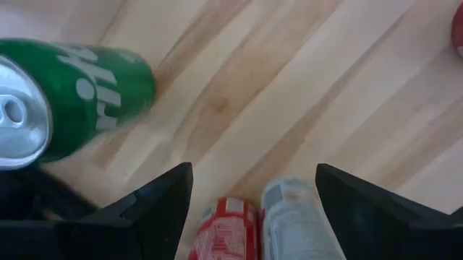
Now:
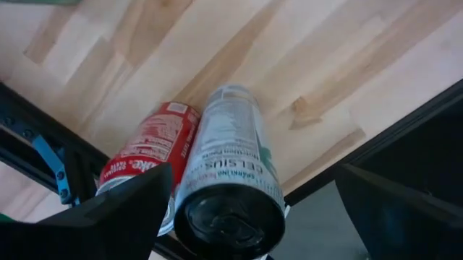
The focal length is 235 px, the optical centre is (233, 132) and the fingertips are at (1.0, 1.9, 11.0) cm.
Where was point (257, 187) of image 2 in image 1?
out of view
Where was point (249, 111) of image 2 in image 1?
[318, 218]
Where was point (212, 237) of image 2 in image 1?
out of view
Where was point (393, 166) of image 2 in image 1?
out of view
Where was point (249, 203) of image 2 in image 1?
out of view
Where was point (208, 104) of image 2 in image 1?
[270, 205]
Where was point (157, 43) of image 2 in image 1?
[212, 144]
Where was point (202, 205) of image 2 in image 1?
out of view
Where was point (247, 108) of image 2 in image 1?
[314, 215]
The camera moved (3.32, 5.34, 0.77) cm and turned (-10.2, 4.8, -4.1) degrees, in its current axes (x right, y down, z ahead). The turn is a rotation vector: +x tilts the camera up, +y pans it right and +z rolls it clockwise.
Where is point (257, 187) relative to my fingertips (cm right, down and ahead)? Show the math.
Match in image 1: out of view, so can't triangulate
Depth ≈ 11.1 cm
Right of the camera = (x - centre x) * depth / focal length = (257 - 233) * 11.1 / 235 = 1.1 cm
Down from the camera = (y - centre y) * depth / focal length = (187 - 132) * 11.1 / 235 = 2.6 cm
Offset = (right, down, depth) - fingertips = (1.1, 2.6, 11.1) - (1.0, 1.9, 11.0) = (0.1, 0.7, 0.1) cm
Would closing now pinch that exact spot? yes
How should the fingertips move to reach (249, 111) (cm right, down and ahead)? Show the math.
Match in image 1: (318, 218)
Lens distortion: small
With the camera's turn undone = (318, 218) rotated by (10.2, -4.8, 4.1) degrees = (288, 176)
Shift in y = 176 - 111 = 65 px
Pixels from centre = 176 - 132 = 44 px
Depth = (focal length * move down - pixels from centre * move ahead) / shift = (235 * 5.34 - 44 * 0.77) / 65 = (1254.9 - 33.88) / 65 = 1221.02 / 65 = 18.8 cm
Right of the camera = (x - centre x) * depth / focal length = (249 - 233) * 18.8 / 235 = 1.3 cm
Down from the camera = (y - centre y) * depth / focal length = (111 - 132) * 18.8 / 235 = -1.7 cm
Offset = (right, down, depth) - fingertips = (1.3, -1.7, 18.8) - (1.0, 1.9, 11.0) = (0.3, -3.6, 7.8) cm
Would closing now pinch that exact spot? no
